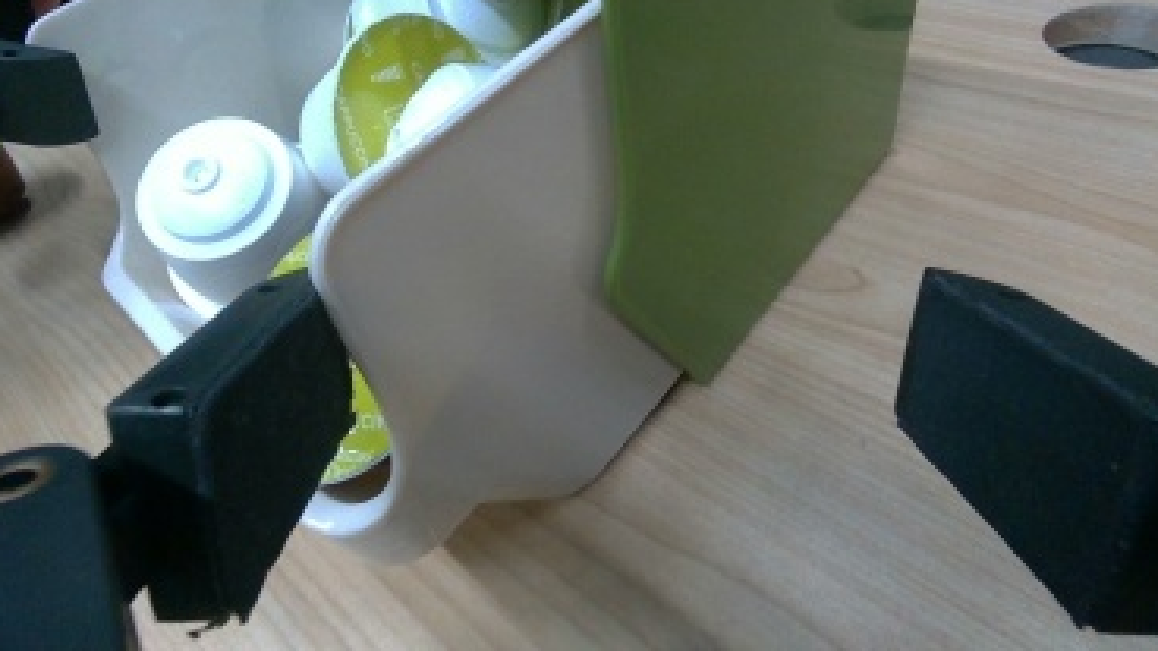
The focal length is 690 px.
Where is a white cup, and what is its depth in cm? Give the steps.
Position in the image: (231, 199)
Endpoints: (159, 251), (293, 152)
Size in pixels = √((293 - 159)² + (251 - 152)²) = 167 px
Actual size ≈ 3.8 cm
Distance from the camera = focal length × actual size / size in pixels = 690 × 3.8 / 167 = 15.7 cm
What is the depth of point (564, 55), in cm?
9.2
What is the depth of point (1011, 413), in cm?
7.7
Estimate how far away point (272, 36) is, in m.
0.190
